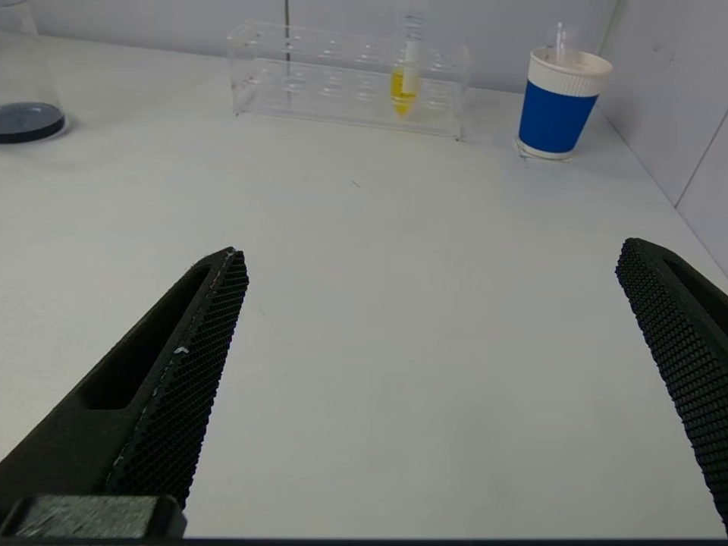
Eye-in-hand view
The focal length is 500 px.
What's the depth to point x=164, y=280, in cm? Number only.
31.5
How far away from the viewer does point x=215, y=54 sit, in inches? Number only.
26.4
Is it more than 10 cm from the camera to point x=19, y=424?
Yes.
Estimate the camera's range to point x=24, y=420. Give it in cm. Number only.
23.4
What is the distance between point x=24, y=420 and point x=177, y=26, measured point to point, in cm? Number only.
57.4
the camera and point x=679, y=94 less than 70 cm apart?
Yes.
